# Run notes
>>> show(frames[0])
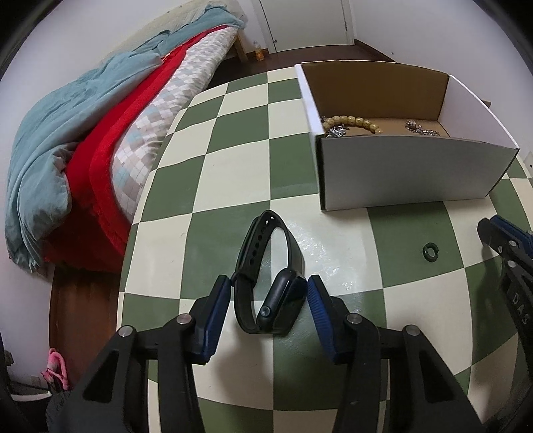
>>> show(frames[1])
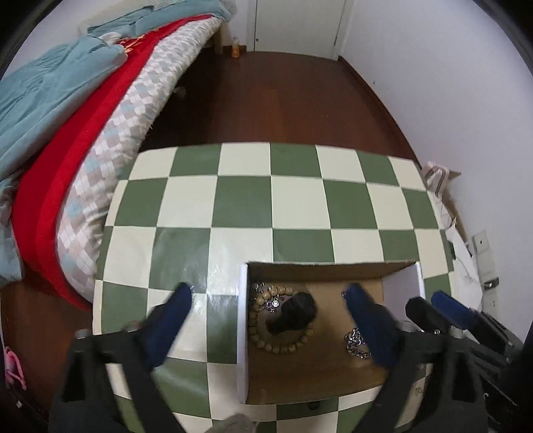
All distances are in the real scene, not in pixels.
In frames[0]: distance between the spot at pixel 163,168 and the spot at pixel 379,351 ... 10.3 in
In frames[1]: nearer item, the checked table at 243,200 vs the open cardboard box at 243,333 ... the open cardboard box
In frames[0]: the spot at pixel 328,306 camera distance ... 3.2 in
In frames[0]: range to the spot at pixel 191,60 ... 19.5 in
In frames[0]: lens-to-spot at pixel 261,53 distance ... 55.2 in
